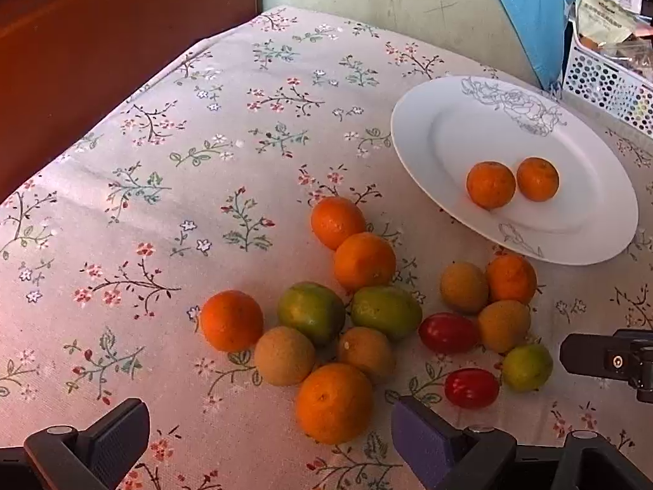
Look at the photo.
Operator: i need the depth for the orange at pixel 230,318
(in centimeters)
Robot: 21.6 centimeters
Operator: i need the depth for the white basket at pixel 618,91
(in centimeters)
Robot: 92.9 centimeters
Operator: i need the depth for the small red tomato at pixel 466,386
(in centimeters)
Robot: 20.5 centimeters
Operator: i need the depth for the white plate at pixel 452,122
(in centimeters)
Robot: 33.5 centimeters
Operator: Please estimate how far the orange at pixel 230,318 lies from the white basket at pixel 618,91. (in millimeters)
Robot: 1300 millimeters
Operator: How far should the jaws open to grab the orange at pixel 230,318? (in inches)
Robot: 1.2 inches
